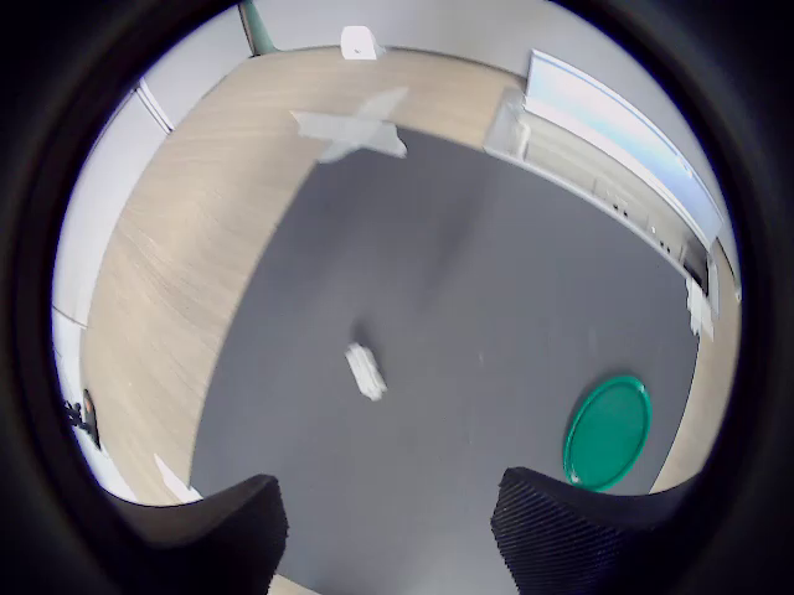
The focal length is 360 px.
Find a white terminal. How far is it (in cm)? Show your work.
Position in the image: (366, 371)
Opposite edges: (353, 343), (377, 399)
Size in the image = √((377 − 353)² + (399 − 343)²) = 61 px
Real size ≈ 3.4 cm
Depth = focal length × real size / size in the image = 360 × 3.4 / 61 = 20.1 cm
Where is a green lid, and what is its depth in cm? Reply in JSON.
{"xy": [606, 434], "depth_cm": 18.0}
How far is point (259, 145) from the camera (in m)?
0.263
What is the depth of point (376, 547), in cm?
18.0
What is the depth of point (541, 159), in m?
0.247
